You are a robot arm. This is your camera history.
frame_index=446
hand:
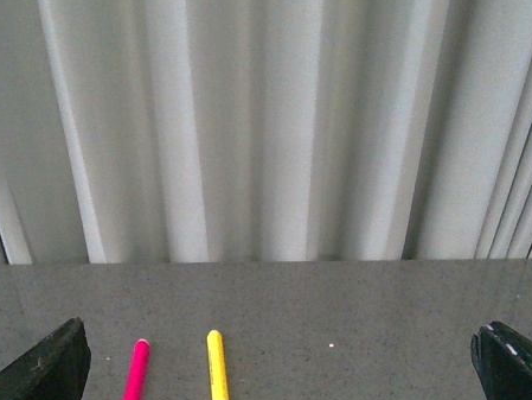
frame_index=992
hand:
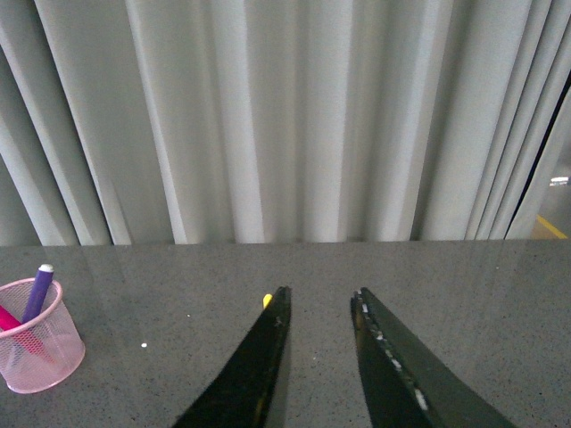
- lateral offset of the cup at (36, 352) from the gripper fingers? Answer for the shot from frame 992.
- left 27.2 centimetres
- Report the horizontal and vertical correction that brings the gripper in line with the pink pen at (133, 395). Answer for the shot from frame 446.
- left 10.4 centimetres, down 28.6 centimetres
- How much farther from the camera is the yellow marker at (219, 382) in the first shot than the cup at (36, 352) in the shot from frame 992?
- 8.6 centimetres
